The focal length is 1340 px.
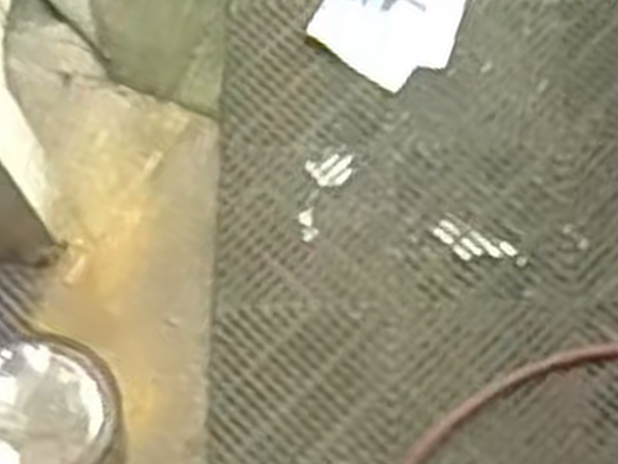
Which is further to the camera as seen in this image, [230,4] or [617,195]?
[230,4]

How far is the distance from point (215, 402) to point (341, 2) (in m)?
0.517

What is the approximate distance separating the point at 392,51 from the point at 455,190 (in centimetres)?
19.5

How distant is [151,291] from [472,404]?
392 millimetres

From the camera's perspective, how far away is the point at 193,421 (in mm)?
1483

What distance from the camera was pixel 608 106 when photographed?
156.5 centimetres

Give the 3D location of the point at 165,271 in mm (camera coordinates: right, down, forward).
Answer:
(-166, 46, 1555)

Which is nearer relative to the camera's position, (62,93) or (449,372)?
(449,372)

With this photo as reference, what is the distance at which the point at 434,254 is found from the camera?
4.989ft

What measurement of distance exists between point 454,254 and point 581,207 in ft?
0.515

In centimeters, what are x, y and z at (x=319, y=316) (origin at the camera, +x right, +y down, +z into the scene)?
(1.2, 9.5, 150.0)

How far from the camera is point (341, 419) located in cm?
145.9

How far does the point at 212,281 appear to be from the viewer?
60.62 inches

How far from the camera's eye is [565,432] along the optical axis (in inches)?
56.25

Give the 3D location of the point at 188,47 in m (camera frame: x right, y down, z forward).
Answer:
(-0.148, -0.227, 1.660)

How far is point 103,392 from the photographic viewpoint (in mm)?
1300

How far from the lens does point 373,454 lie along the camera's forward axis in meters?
1.439

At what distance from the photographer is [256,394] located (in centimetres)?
148.6

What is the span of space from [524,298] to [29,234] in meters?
0.556

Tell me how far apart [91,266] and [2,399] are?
320 mm
